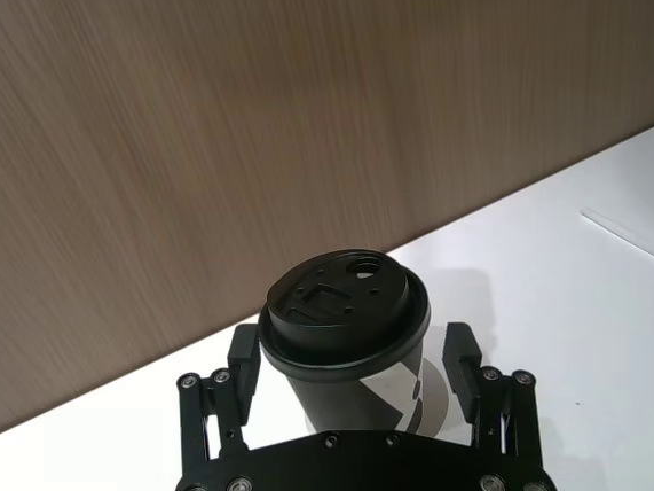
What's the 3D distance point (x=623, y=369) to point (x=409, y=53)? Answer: approximately 28.5 centimeters
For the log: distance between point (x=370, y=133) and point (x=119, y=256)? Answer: approximately 22.7 centimeters
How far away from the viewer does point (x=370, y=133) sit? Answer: approximately 39.3 centimeters
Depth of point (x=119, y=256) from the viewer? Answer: approximately 34.2 centimeters
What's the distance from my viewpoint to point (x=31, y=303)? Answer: approximately 32.8 centimeters
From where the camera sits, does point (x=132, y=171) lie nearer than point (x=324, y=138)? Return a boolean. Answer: true
